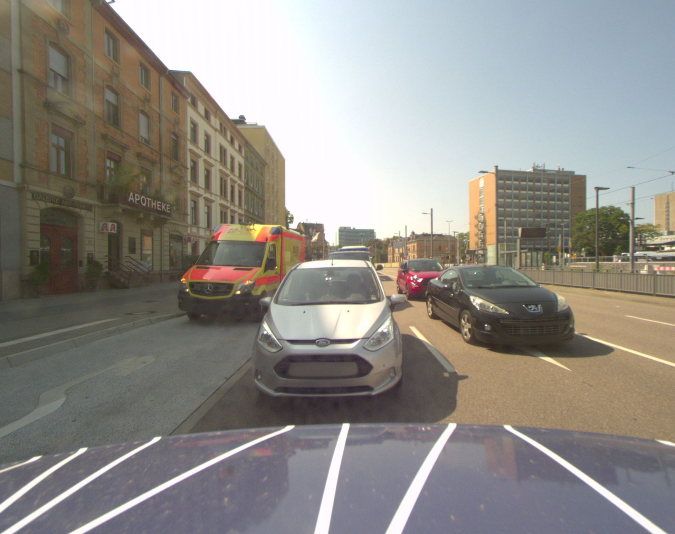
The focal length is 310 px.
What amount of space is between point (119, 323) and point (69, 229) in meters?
11.1

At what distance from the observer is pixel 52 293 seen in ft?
48.0

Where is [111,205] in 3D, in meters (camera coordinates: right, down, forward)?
(-11.78, -3.22, 16.84)

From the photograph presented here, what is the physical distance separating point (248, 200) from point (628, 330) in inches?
1592

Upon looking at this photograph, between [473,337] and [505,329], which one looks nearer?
[505,329]

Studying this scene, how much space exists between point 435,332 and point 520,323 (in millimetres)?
2576

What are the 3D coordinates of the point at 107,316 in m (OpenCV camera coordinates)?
(-6.59, 1.43, 9.27)

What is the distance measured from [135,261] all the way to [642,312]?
24.4 meters

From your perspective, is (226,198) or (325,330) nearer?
(325,330)

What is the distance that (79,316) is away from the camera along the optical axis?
9477 mm

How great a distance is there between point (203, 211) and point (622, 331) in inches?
1155

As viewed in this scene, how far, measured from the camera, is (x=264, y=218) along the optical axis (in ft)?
158

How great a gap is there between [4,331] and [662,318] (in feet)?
55.4

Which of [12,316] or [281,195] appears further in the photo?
[281,195]

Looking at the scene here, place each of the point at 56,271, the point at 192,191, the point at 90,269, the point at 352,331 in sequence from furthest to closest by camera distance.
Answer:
the point at 192,191 → the point at 90,269 → the point at 56,271 → the point at 352,331

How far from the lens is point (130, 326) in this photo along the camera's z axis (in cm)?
727

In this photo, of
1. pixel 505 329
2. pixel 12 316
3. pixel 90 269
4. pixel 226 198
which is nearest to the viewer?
pixel 505 329

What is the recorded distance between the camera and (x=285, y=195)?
63741 mm

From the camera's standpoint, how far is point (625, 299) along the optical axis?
1203 cm

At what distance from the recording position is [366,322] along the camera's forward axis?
359 centimetres

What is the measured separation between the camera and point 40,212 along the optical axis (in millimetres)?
13749

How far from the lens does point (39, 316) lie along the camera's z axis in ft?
31.3

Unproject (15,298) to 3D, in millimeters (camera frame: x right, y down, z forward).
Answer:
(-12717, 1242, 12867)
